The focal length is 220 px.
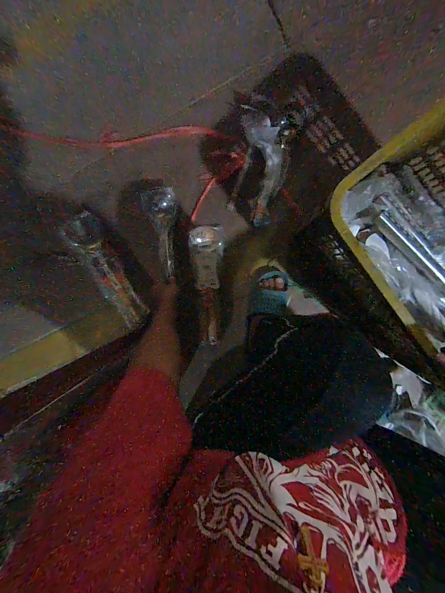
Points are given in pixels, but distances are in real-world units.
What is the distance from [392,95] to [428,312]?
1.738 ft

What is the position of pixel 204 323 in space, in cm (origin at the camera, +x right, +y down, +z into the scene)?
(-5.7, 8.4, 67.6)

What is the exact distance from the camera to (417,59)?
0.48m

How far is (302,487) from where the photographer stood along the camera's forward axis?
27.8 centimetres

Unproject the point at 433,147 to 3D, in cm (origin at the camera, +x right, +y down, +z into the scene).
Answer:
(48.5, -34.2, 50.0)

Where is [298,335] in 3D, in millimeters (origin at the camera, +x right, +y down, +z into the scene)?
(225, 117, 643)

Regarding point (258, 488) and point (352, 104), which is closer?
point (258, 488)

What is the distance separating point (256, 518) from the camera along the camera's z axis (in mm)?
197

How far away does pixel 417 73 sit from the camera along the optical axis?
484mm

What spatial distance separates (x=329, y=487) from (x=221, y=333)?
430mm

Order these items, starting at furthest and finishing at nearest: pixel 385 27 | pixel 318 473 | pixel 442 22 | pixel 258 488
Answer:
pixel 385 27 → pixel 442 22 → pixel 318 473 → pixel 258 488

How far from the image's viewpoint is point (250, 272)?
0.69 meters

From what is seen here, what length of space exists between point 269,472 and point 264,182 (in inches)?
26.15

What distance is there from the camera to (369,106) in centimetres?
56.7

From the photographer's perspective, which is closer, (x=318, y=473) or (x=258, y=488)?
(x=258, y=488)

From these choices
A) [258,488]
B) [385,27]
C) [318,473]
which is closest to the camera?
[258,488]

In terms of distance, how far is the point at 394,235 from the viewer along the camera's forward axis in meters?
0.47

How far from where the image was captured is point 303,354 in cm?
63.3

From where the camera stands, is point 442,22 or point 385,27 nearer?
point 442,22

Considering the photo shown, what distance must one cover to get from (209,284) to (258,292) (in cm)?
15.3

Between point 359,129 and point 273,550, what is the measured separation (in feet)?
2.82

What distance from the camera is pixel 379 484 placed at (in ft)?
1.16

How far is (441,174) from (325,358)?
0.52m
